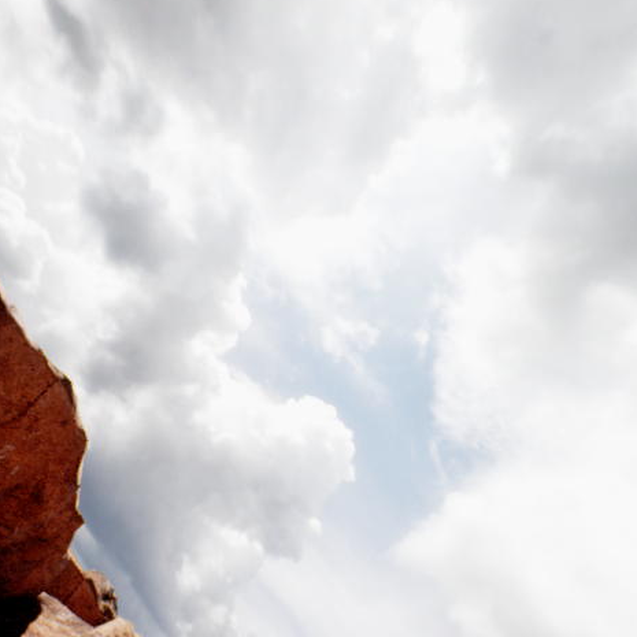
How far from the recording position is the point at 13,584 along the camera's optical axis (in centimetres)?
2340

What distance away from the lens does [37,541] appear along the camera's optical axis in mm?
22752

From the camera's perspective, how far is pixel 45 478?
19.0m

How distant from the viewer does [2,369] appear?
14.4 metres

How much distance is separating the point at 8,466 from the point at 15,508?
4.26 m

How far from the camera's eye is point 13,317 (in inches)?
553

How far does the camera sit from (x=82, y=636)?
25.0m

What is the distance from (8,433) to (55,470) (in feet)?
14.0

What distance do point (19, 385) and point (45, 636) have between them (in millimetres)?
18229

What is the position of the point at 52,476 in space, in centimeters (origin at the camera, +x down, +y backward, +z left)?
(769, -1922, 1291)

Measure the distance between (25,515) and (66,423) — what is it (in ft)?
20.9

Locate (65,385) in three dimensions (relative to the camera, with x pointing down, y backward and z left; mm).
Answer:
(2942, -17293, 10797)

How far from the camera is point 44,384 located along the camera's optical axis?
1612 cm

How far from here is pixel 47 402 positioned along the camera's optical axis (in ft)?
54.4

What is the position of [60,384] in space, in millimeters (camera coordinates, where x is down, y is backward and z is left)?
(2823, -16918, 10738)

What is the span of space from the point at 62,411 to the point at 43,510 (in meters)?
7.16

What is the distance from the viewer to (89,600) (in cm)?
3691
